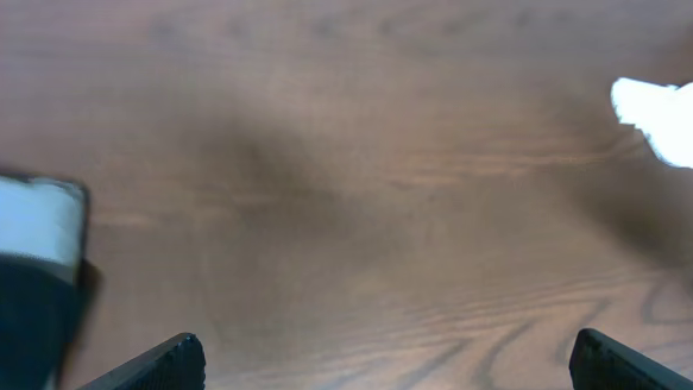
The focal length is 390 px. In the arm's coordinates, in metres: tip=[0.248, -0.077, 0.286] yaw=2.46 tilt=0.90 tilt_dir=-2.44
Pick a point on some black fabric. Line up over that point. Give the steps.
Black fabric: pixel (37, 299)
Where the gripper would land: (303, 377)
Offset right in the picture ~ -0.203 m
Offset up in the picture ~ 0.048 m
Picture right, in the arm's axes = (cos(yaw), sin(yaw)) = (cos(2.46), sin(2.46)) = (-0.777, 0.630)
Picture up, in the arm's axes = (-sin(yaw), cos(yaw)) = (-0.630, -0.777)
Move = offset right * picture right + offset up * picture up = -0.203 * (-0.777, 0.630) + 0.048 * (-0.630, -0.777) = (0.127, -0.165) m
New position = tip + move = (0.248, -0.077) + (0.127, -0.165) = (0.375, -0.242) m
Length of the move = sqrt(0.127**2 + (-0.165)**2) = 0.208 m
Lined up to begin with (within 0.02 m)? 0.208 >= 0.02, so no
